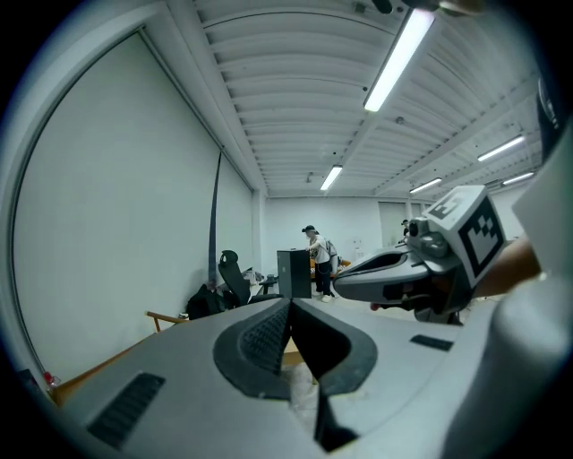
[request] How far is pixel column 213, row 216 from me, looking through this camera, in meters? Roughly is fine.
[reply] 1.78 meters
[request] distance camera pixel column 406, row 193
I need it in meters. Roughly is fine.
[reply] 4.98 meters
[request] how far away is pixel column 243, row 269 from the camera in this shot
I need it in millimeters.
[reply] 2872 millimeters
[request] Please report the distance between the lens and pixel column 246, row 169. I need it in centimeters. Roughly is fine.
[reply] 281 centimeters
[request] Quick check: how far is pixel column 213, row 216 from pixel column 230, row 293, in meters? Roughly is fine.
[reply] 1.08 meters
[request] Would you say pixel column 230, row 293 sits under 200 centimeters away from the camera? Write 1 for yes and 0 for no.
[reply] 1
